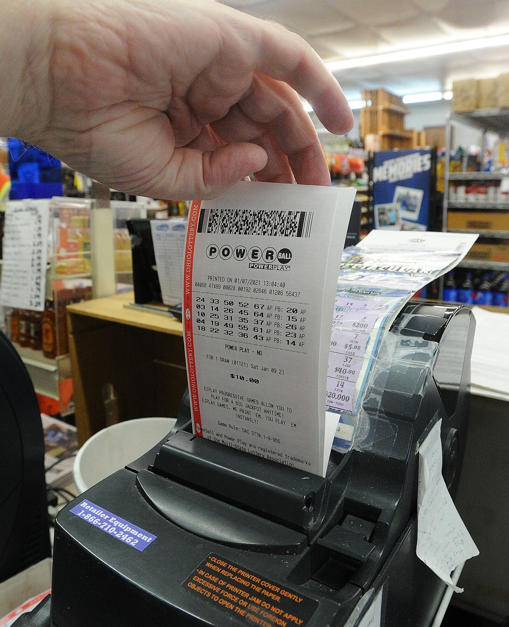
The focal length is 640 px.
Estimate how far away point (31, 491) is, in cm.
63.6
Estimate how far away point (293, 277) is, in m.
0.411
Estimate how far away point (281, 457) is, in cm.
43.7
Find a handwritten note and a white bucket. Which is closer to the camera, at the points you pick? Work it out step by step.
Handwritten note: pixel (439, 516), depth ≈ 47.2 cm
White bucket: pixel (116, 448), depth ≈ 80.5 cm
Comparison: 47.2 < 80.5
Closer to the camera: handwritten note
